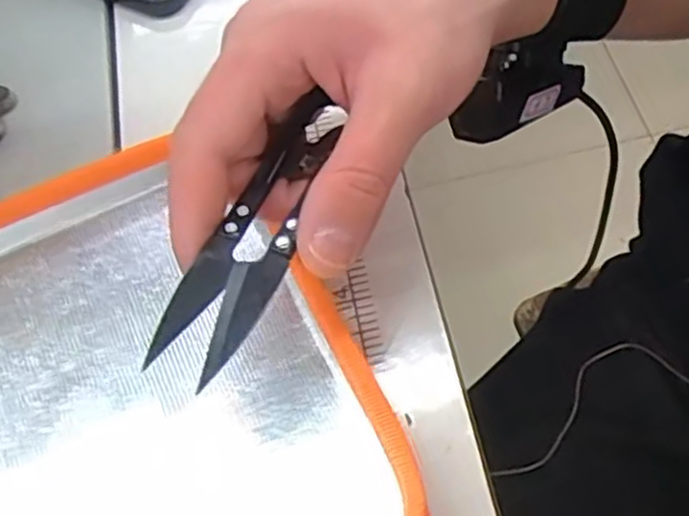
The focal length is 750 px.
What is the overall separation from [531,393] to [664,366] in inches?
2.94

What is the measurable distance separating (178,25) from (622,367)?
0.29 m

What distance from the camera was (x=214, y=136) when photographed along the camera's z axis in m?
0.22

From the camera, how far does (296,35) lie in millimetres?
219

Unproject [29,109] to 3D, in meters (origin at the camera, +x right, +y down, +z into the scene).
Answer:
(-0.137, -0.066, 0.335)

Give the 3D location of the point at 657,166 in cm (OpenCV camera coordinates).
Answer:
(20.4, -6.0, 46.9)

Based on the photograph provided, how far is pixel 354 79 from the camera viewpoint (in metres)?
0.23

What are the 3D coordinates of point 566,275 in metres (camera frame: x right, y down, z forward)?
(0.307, 0.022, 1.021)

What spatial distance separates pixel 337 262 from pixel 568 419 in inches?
8.88

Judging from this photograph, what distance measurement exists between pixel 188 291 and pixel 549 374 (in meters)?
0.28

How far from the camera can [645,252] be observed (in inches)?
18.84

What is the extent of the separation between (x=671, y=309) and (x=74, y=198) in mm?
320

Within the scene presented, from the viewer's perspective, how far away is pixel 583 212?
1.02 m

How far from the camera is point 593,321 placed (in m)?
0.45

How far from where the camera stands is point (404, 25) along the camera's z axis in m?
0.22

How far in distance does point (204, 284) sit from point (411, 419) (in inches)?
3.69

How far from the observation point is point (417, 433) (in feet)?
0.88

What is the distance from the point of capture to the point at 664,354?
41.4 cm
